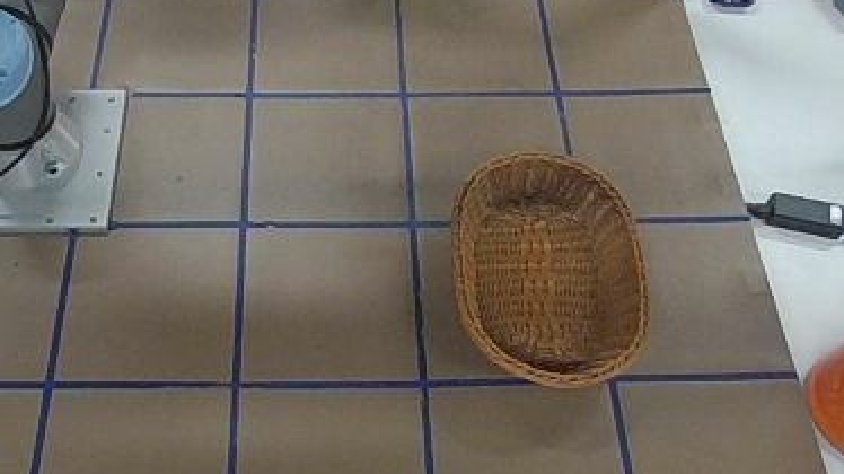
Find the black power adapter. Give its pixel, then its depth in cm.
(804, 215), 125.4 cm
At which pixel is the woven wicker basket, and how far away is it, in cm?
(551, 262), 112.9 cm
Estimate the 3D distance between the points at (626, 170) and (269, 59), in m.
0.578
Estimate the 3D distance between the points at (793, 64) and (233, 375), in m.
1.103
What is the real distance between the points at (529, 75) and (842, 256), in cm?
53.7
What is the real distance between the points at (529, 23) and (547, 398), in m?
0.656
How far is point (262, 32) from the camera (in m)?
1.366
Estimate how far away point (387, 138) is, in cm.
126.0
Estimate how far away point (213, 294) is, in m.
1.128
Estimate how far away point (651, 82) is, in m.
1.307
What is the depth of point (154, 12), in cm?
139.1
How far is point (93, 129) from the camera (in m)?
1.249
